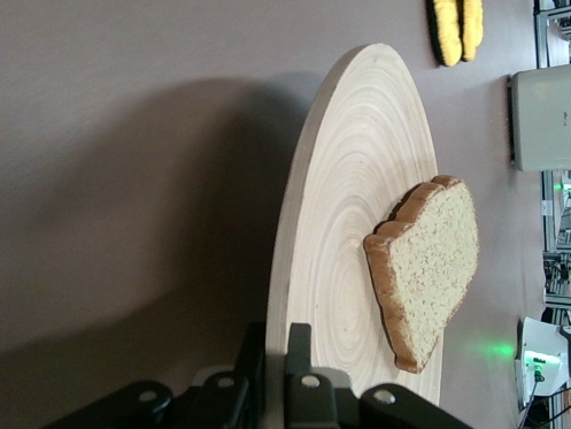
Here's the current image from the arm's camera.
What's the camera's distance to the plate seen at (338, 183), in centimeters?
approximately 24.5 cm
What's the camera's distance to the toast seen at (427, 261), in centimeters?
approximately 32.3 cm
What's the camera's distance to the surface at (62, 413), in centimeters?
approximately 17.5 cm
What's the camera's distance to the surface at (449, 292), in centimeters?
approximately 35.5 cm
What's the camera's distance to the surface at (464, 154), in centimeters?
approximately 69.3 cm
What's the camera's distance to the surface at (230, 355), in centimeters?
approximately 25.0 cm
